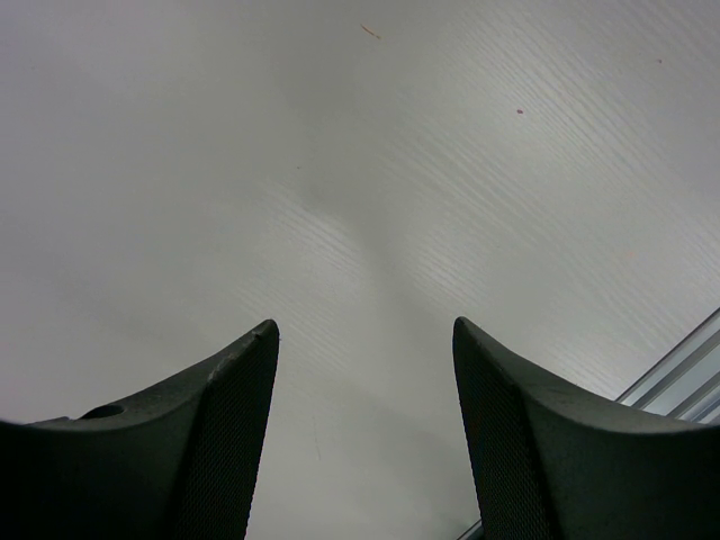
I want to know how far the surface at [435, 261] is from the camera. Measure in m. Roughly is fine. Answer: 0.29 m
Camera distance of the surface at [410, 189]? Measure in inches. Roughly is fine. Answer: 11 in
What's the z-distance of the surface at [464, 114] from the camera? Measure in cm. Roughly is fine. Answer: 26 cm
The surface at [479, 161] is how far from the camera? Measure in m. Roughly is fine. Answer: 0.27 m
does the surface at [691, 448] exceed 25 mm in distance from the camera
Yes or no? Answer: yes
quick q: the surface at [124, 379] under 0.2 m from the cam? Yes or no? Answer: no
